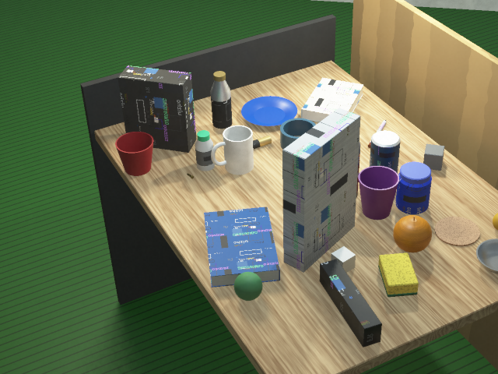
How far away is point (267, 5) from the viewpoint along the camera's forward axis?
4240 millimetres

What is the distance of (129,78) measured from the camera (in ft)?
6.737

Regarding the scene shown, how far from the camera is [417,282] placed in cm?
169.6

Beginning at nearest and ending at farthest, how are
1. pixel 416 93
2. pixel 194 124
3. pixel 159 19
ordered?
1. pixel 194 124
2. pixel 416 93
3. pixel 159 19

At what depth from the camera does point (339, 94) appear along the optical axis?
2.278 metres

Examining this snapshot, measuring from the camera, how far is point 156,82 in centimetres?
203.6

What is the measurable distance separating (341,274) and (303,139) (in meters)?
0.279

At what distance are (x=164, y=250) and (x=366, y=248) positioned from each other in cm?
90.2

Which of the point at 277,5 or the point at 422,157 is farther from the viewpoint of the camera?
the point at 277,5

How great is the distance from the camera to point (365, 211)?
190.6 cm

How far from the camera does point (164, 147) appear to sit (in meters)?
2.148

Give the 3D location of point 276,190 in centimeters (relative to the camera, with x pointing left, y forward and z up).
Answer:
(-6.5, 200.3, -0.8)

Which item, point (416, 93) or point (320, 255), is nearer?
point (320, 255)

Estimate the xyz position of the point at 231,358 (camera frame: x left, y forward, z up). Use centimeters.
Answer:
(5.0, 242.7, -48.5)

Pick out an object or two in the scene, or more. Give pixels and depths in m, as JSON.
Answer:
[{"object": "box", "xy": [159, 106], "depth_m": 2.076}, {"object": "bottle", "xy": [204, 151], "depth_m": 2.038}]

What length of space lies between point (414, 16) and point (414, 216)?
2.159 ft

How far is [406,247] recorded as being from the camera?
1.782 metres

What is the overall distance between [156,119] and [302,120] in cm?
36.4
